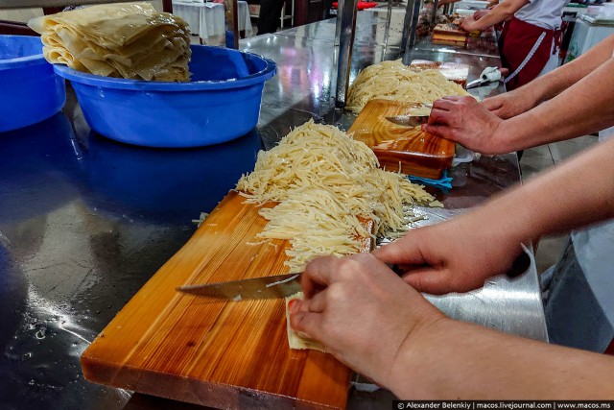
Input: depth check: the surface at (299, 343) beyond the long wooden plank at (401, 141)?
Output: No
Input: I'm wondering how far the folded dough piece at (295, 335) is from the surface at (174, 188). Give it in centimeters. Just the number.
Output: 38.1
Input: Can you tell how far the folded dough piece at (295, 335) is from the camera? Give it in centimeters. Just the number.
Output: 56.1
Input: What's the camera's distance to the surface at (469, 302)? Give it in centimeters. Just the number.
Output: 66.8
